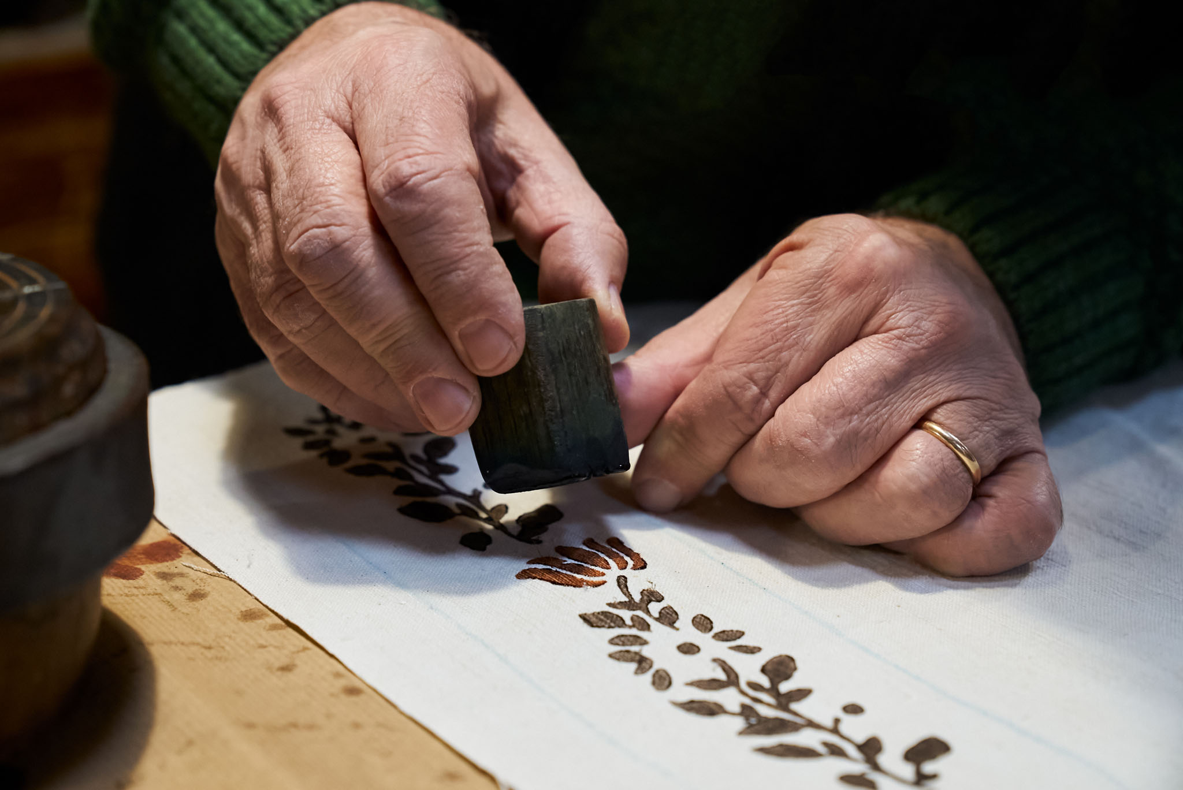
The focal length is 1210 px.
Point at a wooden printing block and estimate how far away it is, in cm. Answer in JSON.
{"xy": [553, 406], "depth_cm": 29.7}
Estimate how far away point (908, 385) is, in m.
0.299
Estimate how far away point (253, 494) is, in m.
0.325
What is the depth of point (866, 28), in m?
0.383
